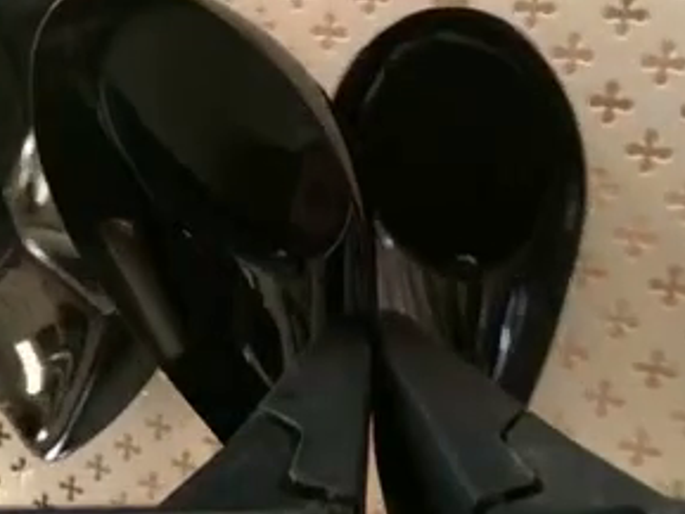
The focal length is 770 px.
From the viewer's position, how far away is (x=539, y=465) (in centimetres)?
6.5

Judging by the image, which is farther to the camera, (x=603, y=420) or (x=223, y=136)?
(x=603, y=420)

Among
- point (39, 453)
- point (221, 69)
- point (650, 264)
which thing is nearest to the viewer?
point (221, 69)

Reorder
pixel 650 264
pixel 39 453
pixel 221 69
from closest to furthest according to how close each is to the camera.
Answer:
pixel 221 69
pixel 650 264
pixel 39 453

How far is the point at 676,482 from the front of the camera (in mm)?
151

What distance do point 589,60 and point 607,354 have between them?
5.6 centimetres

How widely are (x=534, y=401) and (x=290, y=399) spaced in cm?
9.2

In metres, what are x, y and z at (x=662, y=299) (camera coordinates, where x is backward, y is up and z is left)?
(-0.146, -0.008, -0.059)

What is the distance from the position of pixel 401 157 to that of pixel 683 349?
6.3cm

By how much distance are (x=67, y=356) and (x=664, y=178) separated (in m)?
0.13

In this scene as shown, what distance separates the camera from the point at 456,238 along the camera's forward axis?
146 millimetres

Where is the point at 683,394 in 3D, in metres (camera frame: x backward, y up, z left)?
(-0.147, -0.025, -0.063)

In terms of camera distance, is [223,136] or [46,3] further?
[46,3]

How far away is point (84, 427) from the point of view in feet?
0.55

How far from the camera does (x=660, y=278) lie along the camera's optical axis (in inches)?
5.72

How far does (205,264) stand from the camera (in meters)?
0.13

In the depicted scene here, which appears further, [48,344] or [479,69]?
[48,344]

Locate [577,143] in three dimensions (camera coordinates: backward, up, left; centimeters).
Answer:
(-13.9, 2.1, -4.2)

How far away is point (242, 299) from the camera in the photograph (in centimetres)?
13.2

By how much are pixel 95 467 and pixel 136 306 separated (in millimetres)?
79

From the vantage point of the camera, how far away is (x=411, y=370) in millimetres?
84

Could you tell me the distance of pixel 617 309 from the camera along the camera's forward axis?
0.15 metres

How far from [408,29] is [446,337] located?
0.06 meters
